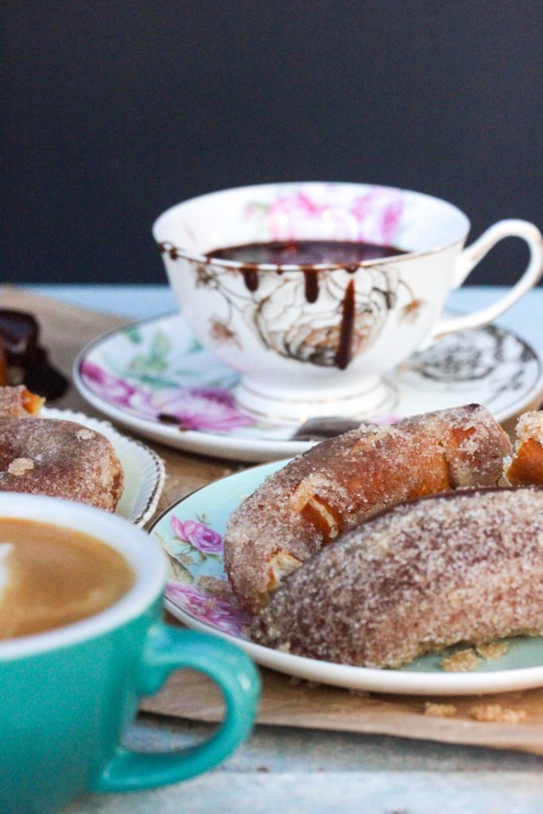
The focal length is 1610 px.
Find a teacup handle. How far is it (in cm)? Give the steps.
Location: (152, 678)
Opposite edges: (129, 790), (227, 642)
Apparent span = √((227 - 129)² + (790 - 642)²) = 178 px
Physical span ≈ 3.9 cm
Depth = focal length × physical span / apparent span = 1610 × 3.9 / 178 = 35.3 cm
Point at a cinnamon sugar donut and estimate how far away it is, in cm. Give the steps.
Location: (353, 490)
Opposite edges: (226, 556), (493, 419)
Apparent span = √((493 - 226)² + (556 - 419)²) = 300 px
Physical span ≈ 8.2 cm
Depth = focal length × physical span / apparent span = 1610 × 8.2 / 300 = 44.0 cm
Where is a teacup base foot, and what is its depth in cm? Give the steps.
Location: (316, 401)
Opposite edges: (238, 403), (397, 400)
Apparent span = √((397 - 238)² + (403 - 400)²) = 159 px
Physical span ≈ 5.7 cm
Depth = focal length × physical span / apparent span = 1610 × 5.7 / 159 = 57.7 cm
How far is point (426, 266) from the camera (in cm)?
55.3
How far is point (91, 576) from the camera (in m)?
0.36
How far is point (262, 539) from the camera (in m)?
0.42
